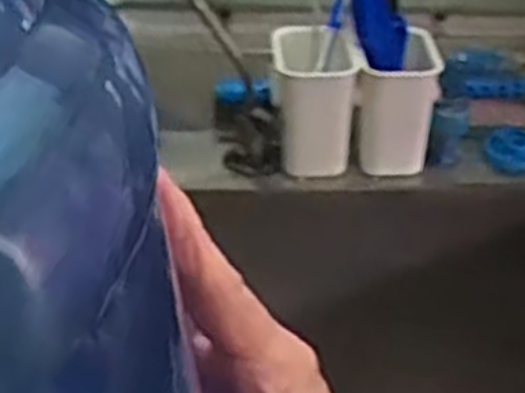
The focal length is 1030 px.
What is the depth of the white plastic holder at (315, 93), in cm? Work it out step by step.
Opposite edges: (313, 25), (323, 178)
Physical size ≈ 13.8 cm
Size in the image = √((323 − 313)² + (178 − 25)²) = 153 px
Depth = focal length × physical size / size in the image = 1030 × 13.8 / 153 = 92.9 cm
